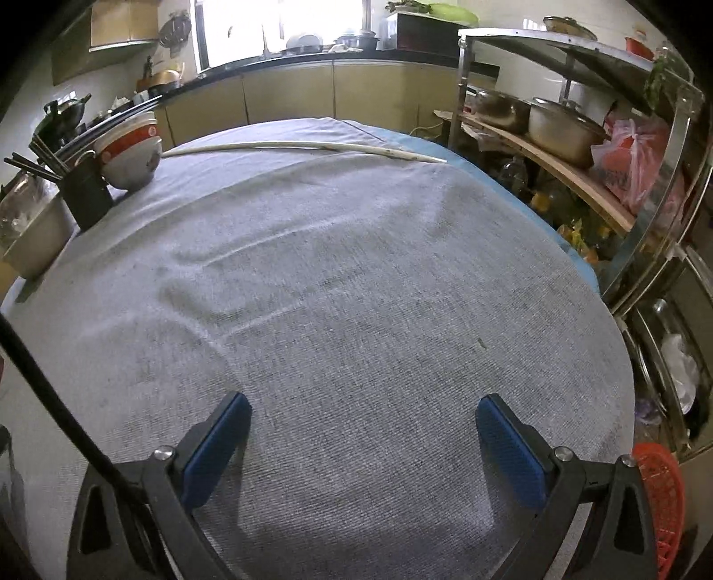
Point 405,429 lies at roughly 11 cm from the camera.
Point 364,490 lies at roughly 9 cm from the camera.
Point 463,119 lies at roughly 62 cm from the camera.
